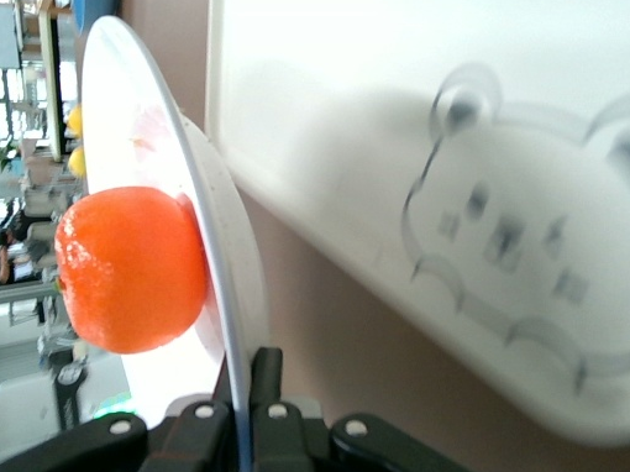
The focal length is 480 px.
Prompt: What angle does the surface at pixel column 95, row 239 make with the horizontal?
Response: 57 deg

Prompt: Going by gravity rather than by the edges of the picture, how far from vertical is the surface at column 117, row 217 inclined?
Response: 14 deg

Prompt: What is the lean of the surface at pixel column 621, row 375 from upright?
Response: 88 deg

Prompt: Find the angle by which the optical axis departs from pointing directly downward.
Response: 58 deg

